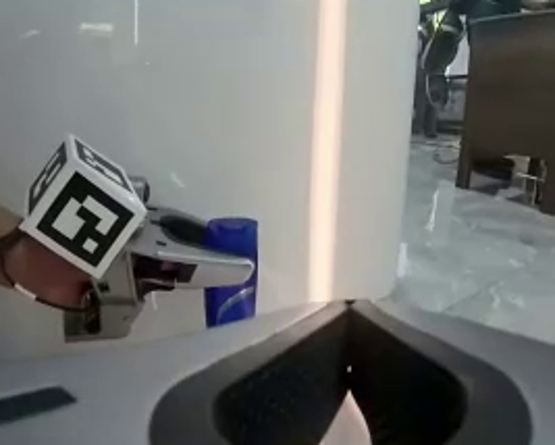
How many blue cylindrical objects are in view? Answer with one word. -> One
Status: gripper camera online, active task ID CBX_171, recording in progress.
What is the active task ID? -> The active task ID is CBX_171.
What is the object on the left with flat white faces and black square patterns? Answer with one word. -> Cube
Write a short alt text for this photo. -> A gripper holds a blue cylindrical object in front of a large, smooth white surface.
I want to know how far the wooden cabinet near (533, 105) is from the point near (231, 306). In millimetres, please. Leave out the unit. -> 1202
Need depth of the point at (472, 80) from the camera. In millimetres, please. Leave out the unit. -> 1059
